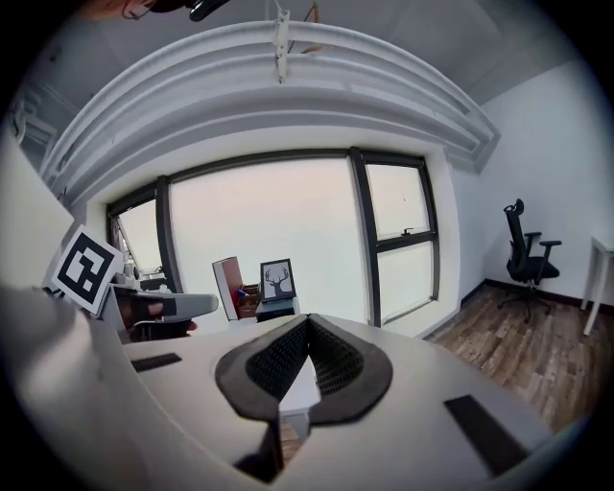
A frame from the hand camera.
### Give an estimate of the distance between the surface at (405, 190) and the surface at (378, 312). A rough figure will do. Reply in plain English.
Somewhere around 1.22m.

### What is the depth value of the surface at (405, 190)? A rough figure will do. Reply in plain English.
About 1.26m from the camera.

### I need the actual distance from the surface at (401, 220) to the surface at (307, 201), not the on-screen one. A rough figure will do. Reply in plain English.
Just about 0.94m.

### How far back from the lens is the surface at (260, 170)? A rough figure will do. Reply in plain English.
Roughly 1.06m from the viewpoint.

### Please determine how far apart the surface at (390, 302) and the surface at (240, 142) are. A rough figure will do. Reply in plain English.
Around 1.90m, point to point.

